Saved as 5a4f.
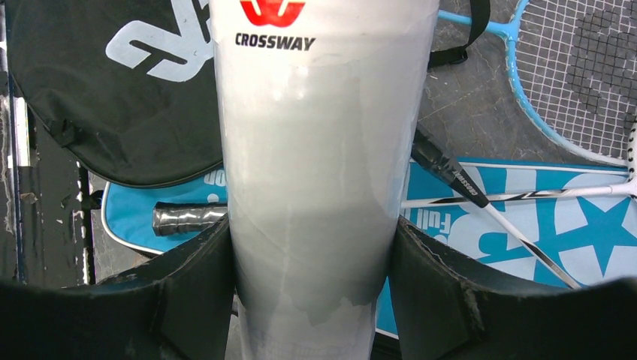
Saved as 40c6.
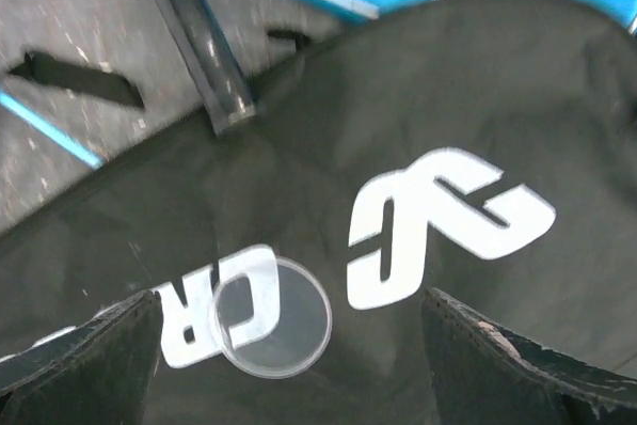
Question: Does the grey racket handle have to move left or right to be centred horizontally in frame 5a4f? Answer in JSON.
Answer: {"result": "right"}

